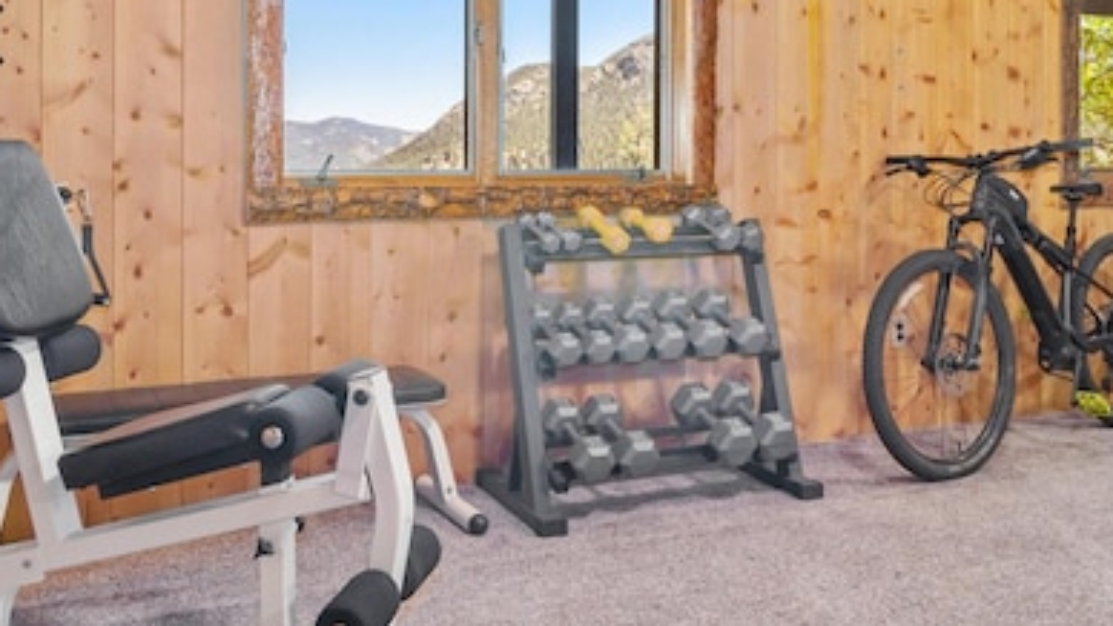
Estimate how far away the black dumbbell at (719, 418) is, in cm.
373.0
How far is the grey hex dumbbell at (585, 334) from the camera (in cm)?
366.6
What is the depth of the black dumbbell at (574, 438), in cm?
358.0
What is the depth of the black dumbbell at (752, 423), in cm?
377.5
